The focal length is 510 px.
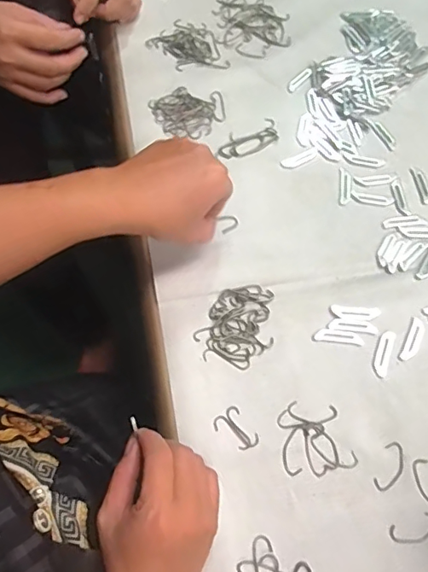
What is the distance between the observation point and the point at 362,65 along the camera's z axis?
0.550 m

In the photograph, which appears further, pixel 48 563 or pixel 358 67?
pixel 358 67

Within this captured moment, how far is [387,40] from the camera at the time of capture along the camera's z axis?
1.838ft

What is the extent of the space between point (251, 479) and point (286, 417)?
0.055 meters

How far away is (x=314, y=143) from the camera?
0.516 m

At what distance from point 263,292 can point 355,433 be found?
0.140m

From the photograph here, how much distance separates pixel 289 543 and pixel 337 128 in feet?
1.279

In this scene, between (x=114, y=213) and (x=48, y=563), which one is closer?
(x=48, y=563)

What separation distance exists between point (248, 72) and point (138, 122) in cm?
13.5

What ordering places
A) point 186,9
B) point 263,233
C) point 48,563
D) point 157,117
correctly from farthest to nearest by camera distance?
point 186,9, point 157,117, point 263,233, point 48,563

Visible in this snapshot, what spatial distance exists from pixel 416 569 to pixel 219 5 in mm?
600

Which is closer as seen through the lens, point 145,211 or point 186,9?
point 145,211

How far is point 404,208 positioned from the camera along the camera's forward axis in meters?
0.485

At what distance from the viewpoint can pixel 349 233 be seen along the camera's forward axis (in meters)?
0.477

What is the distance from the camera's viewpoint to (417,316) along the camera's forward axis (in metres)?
0.443

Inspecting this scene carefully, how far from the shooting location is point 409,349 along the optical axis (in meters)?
0.431

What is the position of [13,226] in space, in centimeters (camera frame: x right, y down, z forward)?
(-13.9, -4.1, 34.9)

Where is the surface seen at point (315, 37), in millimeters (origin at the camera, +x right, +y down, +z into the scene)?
(115, -280, 570)

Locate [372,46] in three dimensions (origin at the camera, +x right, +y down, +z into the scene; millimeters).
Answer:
(175, -264, 559)

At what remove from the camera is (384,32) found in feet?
1.849

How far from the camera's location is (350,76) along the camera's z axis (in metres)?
0.544

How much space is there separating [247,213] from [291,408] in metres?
0.186

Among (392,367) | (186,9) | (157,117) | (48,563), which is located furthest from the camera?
(186,9)
